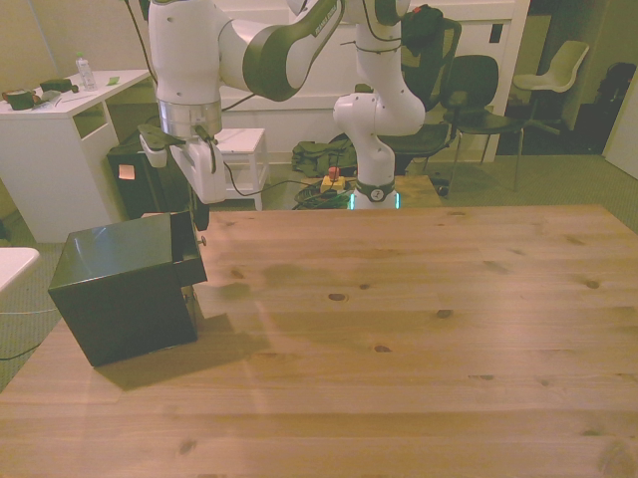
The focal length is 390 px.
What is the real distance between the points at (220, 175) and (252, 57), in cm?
16.3
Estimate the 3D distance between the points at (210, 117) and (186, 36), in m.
0.104
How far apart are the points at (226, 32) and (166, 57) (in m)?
0.100
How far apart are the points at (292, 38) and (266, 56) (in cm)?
4.6
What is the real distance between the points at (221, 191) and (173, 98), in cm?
13.7
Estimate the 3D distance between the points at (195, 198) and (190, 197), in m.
0.026
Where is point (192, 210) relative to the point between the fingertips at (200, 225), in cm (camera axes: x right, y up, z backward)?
-0.7, 2.4, 2.2
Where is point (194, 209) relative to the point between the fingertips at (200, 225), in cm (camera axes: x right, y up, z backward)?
0.2, 2.5, 3.9
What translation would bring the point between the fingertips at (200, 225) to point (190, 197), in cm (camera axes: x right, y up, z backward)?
-0.7, 4.5, 3.2
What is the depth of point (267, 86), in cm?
52.8
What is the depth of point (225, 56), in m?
0.539
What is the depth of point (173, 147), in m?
0.645
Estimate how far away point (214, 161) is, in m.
0.516
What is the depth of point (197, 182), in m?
0.539
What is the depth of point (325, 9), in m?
0.582
